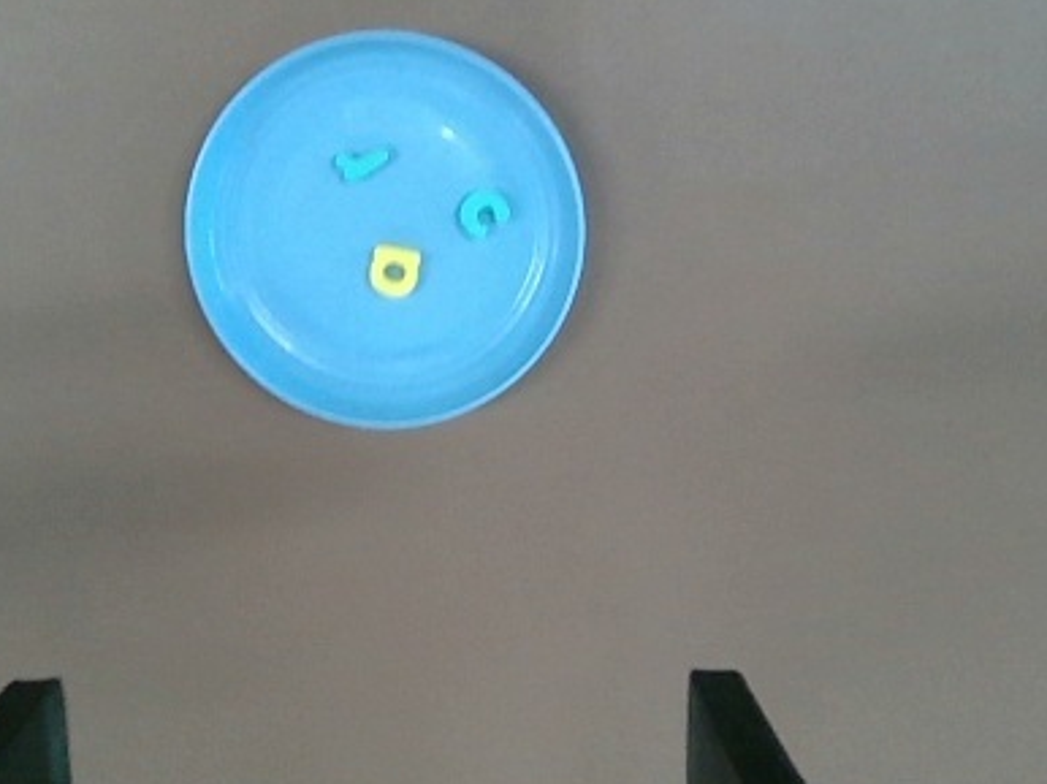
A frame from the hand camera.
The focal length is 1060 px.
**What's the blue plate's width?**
Looks like 19.9 centimeters.

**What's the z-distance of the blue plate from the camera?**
I'd say 54.1 centimeters.

